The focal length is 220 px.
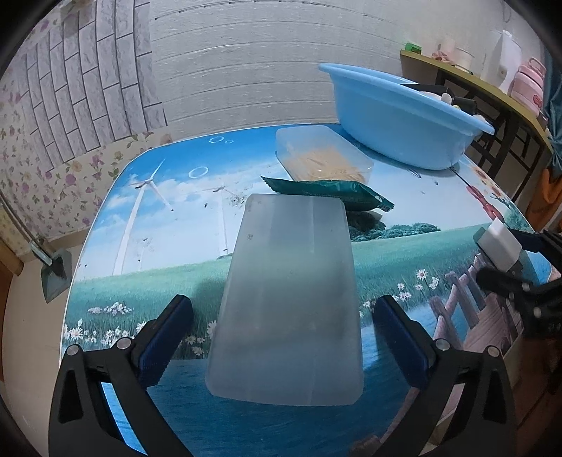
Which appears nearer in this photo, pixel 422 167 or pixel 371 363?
pixel 371 363

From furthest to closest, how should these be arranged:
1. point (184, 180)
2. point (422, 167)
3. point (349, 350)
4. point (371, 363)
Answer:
point (422, 167), point (184, 180), point (371, 363), point (349, 350)

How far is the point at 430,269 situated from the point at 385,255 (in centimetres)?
3.8

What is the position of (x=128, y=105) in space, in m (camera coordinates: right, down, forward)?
(-0.510, -0.427, 0.478)

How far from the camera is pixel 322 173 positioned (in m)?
0.173

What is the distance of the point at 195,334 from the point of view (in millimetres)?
102

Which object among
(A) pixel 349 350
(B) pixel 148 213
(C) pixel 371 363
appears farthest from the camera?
(B) pixel 148 213

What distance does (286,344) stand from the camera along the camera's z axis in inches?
2.89

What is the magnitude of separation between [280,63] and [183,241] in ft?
2.234

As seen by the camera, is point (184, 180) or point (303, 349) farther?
point (184, 180)

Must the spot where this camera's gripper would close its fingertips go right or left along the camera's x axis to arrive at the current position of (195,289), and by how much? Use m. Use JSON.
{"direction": "left", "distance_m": 0.052}

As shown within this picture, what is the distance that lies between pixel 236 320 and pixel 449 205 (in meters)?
0.227

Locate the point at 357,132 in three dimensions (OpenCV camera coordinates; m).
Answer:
(0.090, -0.124, 0.228)

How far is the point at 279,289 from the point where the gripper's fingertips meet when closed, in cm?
4.4

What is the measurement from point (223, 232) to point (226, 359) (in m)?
0.096

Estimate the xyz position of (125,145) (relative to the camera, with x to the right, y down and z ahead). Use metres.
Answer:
(-0.570, -0.327, 0.578)

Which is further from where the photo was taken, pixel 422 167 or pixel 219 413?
pixel 422 167

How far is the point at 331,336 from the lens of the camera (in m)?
0.075

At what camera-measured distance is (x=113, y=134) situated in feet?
1.735

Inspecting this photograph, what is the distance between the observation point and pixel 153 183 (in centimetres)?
19.7

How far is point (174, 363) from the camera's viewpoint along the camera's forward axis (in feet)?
0.294

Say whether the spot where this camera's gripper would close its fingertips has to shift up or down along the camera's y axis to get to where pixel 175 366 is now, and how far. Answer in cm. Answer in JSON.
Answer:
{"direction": "down", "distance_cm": 3.5}

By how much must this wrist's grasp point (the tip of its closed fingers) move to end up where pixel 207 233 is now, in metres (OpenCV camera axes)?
(-0.054, -0.036, 0.019)

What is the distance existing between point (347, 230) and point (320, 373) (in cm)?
7.3

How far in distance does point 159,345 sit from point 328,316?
7.1 cm

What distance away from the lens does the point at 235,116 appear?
0.649 m

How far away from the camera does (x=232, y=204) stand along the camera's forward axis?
0.170 metres
